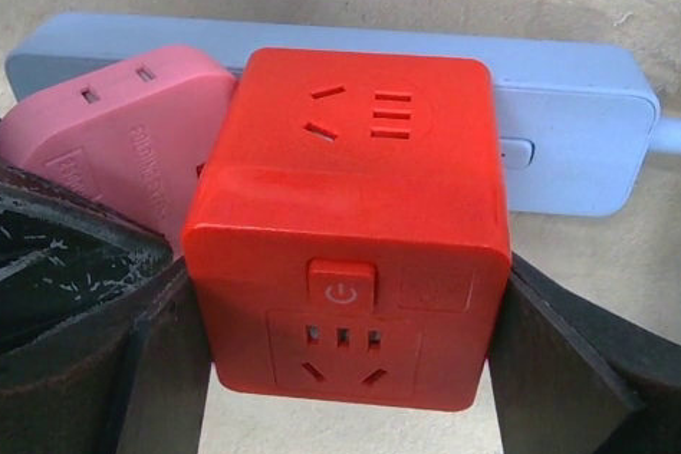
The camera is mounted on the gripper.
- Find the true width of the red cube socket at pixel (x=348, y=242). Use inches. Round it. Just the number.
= 2
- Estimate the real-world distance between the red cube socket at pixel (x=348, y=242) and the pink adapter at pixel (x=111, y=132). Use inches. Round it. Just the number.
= 2
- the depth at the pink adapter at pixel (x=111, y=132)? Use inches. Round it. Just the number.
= 5
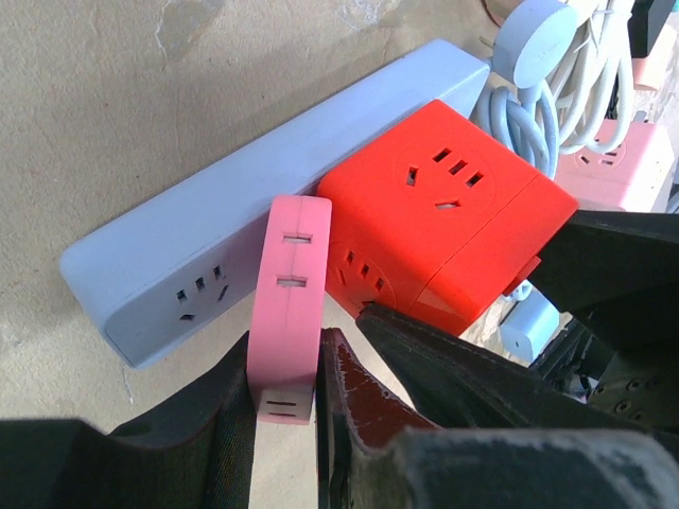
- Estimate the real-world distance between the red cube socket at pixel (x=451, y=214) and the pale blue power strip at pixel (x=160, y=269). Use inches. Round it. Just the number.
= 3
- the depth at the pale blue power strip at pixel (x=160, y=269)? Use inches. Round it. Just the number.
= 5
